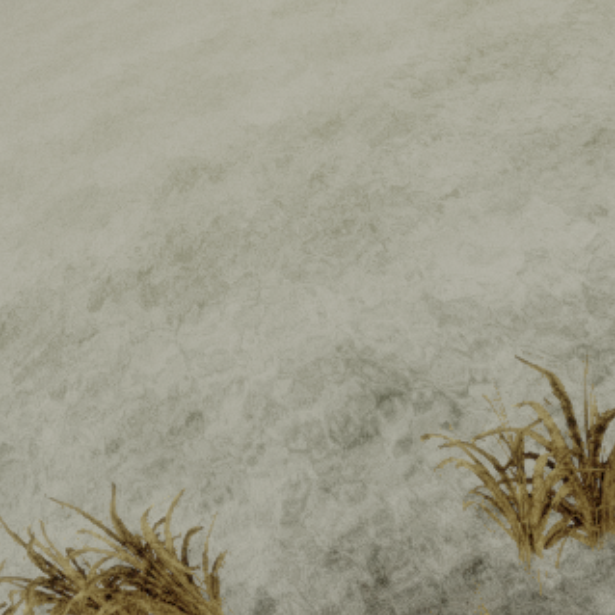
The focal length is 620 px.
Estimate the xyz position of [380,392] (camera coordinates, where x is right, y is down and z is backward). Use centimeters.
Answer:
(64, 72, -554)

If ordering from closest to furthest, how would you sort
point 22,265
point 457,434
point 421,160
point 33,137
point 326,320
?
1. point 457,434
2. point 326,320
3. point 421,160
4. point 22,265
5. point 33,137

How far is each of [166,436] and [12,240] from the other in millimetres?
5711

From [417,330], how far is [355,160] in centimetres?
312

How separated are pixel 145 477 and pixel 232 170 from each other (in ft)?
15.8

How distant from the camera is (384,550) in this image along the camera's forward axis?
15.2 feet

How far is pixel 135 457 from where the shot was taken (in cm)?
601

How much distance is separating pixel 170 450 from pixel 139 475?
0.35m

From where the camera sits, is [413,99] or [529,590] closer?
[529,590]

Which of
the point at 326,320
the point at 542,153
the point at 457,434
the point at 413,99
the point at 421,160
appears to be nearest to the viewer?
the point at 457,434

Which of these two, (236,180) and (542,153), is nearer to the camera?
(542,153)

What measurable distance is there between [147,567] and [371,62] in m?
8.29

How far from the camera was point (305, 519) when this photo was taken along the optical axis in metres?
4.99

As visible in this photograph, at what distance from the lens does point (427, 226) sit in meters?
6.76

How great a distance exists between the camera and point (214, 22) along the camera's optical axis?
1354cm

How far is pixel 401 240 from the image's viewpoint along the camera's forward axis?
6.75 m

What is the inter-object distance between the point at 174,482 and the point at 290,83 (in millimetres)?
7131

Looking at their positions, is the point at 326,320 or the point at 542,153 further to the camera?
the point at 542,153

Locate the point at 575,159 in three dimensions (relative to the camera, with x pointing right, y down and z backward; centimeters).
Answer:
(289, -163, -663)

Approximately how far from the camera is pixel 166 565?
3788 mm

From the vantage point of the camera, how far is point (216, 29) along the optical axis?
43.2 feet

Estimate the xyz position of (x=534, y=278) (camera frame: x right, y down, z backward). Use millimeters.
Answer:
(2096, -292, -5770)

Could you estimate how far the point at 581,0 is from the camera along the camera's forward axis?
8755 mm
